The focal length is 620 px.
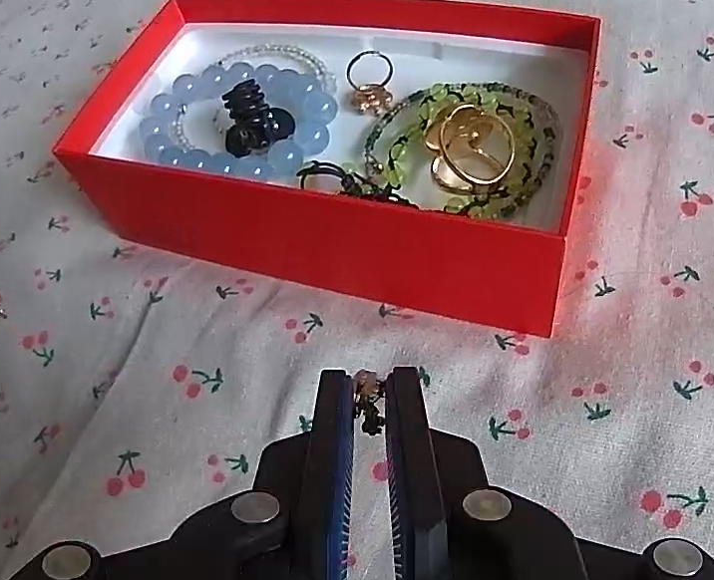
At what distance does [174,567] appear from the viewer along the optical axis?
0.222 feet

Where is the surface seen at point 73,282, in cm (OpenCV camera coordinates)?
(-11.7, -0.1, 23.6)

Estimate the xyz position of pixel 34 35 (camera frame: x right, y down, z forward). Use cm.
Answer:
(-23.4, -17.7, 37.1)

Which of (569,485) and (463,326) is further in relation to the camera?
(463,326)

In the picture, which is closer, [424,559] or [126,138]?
[424,559]

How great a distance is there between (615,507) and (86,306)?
202mm

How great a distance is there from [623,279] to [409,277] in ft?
0.239

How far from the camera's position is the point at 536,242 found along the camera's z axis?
14.6 centimetres

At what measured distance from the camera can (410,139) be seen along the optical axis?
0.193m

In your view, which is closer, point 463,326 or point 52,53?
point 463,326

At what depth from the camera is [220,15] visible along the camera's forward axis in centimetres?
23.6

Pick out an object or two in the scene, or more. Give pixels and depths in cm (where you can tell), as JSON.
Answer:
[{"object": "red box", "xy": [287, 242], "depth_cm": 19.1}, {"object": "blue bead bracelet", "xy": [208, 113]}, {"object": "small ring", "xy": [368, 74]}, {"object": "small dark-and-gold earring", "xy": [368, 398]}]

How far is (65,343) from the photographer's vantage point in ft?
0.735

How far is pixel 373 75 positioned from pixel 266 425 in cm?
12.8

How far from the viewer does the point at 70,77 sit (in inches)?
12.54

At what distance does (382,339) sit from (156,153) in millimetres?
103

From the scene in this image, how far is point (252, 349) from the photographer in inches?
8.07

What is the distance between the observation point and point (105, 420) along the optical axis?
204 millimetres
